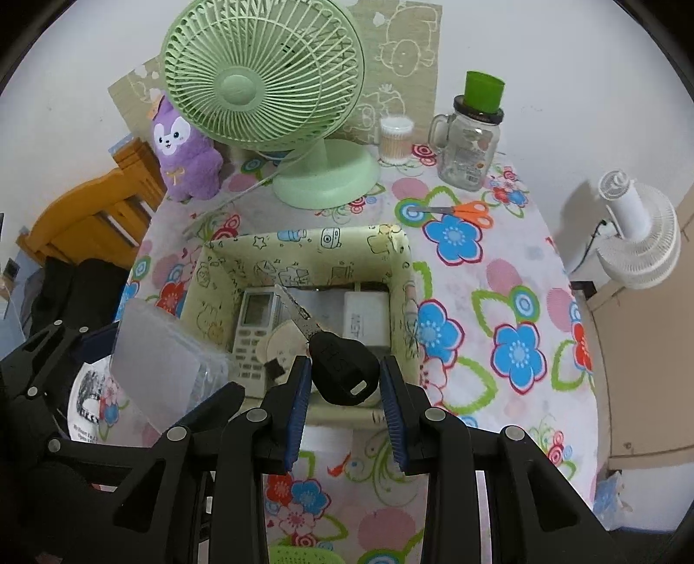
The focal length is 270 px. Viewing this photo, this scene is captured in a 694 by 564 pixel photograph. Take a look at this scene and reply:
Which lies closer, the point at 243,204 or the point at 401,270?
the point at 401,270

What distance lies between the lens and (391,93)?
346 mm

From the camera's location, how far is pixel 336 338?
0.415 ft

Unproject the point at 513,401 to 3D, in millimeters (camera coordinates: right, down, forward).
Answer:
(181, 111, 228)

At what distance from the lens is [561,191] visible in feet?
1.589

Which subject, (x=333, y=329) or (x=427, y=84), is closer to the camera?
(x=333, y=329)

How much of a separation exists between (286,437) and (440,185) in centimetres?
40.8

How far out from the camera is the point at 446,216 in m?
0.343

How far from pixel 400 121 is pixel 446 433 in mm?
423

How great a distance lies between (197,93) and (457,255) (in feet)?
1.146

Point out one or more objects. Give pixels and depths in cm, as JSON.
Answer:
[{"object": "yellow fabric bin", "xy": [304, 256], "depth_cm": 24.5}, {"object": "white charger", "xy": [365, 317], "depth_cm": 25.2}, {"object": "round disc", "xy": [284, 343], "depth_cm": 24.6}, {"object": "floral tablecloth", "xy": [499, 304], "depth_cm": 27.8}, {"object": "green fan", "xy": [265, 83], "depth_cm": 16.4}, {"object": "remote", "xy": [254, 326], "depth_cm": 26.5}]

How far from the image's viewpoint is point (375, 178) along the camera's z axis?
1.251ft

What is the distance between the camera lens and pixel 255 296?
0.923 feet

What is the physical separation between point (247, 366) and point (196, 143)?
0.358 m

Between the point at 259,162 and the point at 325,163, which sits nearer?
the point at 325,163

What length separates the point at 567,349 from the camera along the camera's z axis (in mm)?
241

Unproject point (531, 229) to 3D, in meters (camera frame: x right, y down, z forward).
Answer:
(0.283, -0.102, 0.323)

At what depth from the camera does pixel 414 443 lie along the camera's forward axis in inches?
2.68
